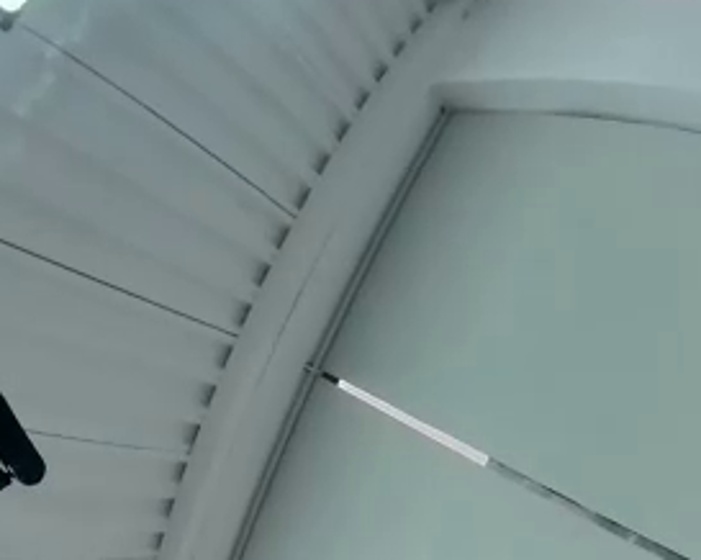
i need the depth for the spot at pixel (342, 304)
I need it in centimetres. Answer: 214.8 cm.
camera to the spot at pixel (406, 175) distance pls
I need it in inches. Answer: 90.4 in.
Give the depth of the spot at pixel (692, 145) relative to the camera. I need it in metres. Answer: 1.346 m.
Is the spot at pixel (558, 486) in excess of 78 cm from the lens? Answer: Yes.
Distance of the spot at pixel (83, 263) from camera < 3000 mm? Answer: Yes.
